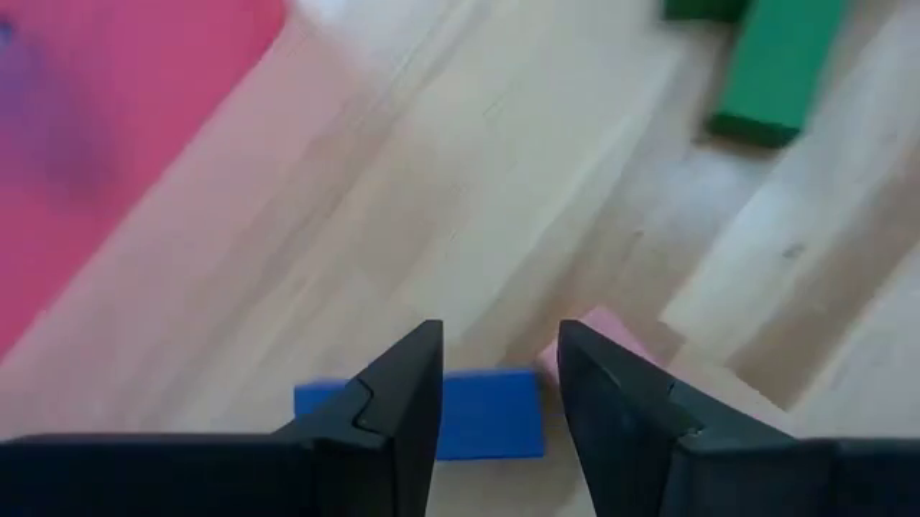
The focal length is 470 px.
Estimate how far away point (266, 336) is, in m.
0.162
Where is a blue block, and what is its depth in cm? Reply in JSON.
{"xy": [490, 410], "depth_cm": 12.9}
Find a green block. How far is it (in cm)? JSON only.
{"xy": [791, 29], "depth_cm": 13.3}
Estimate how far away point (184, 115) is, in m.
0.170
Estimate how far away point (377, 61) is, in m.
0.169
